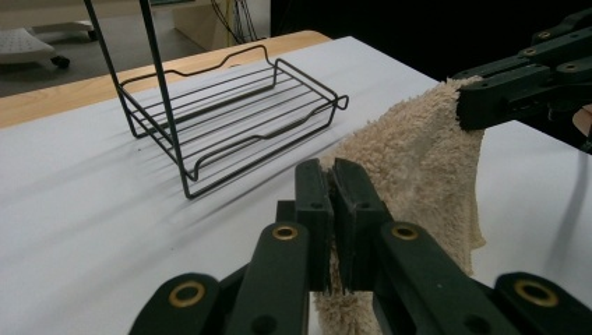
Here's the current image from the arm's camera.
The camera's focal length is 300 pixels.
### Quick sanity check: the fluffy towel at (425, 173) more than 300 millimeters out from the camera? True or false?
False

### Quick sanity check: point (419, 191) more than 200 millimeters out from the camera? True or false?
False

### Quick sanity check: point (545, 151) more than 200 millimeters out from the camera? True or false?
True

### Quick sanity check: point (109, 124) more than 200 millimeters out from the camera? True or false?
True

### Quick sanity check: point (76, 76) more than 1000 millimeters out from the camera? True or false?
True

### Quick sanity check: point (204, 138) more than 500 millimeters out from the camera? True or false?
False

